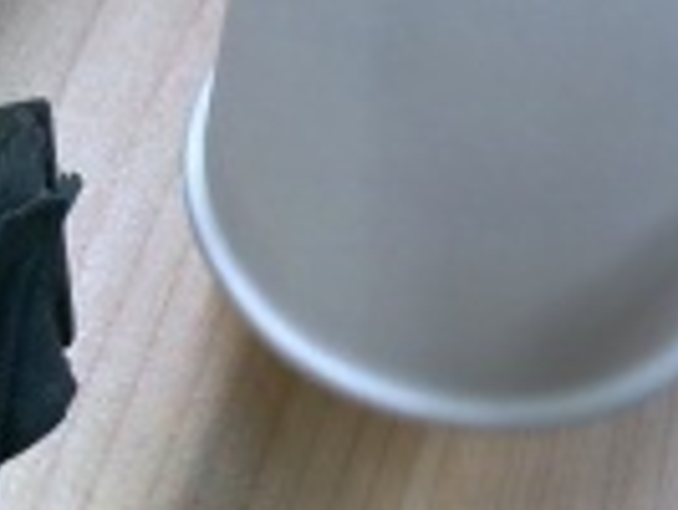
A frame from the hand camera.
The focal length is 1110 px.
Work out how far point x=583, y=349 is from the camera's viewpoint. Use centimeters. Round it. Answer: I'd say 13 cm.
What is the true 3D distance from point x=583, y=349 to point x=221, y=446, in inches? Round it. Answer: approx 2 in
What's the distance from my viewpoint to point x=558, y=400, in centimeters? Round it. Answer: Depth: 14 cm.
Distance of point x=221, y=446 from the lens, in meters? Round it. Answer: It's about 0.16 m away.
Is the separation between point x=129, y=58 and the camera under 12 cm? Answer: no
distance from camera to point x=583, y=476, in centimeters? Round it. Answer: The camera is 17 cm from point x=583, y=476.
